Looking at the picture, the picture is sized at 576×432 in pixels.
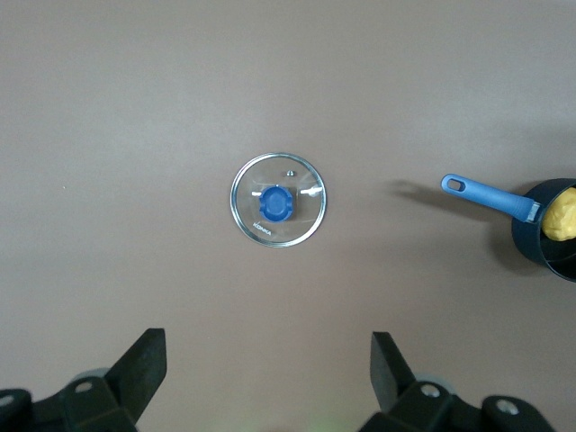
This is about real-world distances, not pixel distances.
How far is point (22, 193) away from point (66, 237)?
11.2cm

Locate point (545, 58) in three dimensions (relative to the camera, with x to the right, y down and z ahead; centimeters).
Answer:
(43.1, -27.2, 58.5)

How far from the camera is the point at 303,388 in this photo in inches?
27.40

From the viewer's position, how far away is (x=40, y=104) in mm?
627

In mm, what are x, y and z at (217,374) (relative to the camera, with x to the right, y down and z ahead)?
(-148, 312, 699)

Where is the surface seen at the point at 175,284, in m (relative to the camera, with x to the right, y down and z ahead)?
(-0.223, 0.125, 0.672)

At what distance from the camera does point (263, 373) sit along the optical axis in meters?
0.694

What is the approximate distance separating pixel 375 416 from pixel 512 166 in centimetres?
66.1

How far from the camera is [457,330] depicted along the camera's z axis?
0.666m

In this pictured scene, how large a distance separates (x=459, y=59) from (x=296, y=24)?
28.4cm

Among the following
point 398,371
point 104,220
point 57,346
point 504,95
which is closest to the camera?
point 398,371

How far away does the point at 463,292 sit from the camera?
0.653 m

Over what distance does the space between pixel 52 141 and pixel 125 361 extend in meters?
0.670

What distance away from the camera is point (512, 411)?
0.093 metres

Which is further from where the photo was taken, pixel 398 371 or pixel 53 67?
pixel 53 67

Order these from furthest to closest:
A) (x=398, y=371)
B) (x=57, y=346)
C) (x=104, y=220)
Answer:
(x=57, y=346) > (x=104, y=220) > (x=398, y=371)

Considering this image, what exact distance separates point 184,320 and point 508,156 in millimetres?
674

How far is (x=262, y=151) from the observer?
0.626 meters

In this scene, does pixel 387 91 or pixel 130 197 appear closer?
pixel 387 91

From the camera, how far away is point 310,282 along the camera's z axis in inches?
26.03

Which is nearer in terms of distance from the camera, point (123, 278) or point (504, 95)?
point (504, 95)

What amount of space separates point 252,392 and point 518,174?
653 mm

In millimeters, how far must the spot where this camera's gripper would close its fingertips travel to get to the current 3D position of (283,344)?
550

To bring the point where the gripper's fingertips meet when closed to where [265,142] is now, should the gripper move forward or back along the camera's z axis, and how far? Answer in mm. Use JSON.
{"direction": "forward", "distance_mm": 459}

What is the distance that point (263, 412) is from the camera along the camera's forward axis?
0.708 m

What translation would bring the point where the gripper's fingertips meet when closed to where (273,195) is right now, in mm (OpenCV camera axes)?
(-19, -102, 419)

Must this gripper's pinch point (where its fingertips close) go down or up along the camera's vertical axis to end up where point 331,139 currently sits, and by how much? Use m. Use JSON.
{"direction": "up", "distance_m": 0.206}
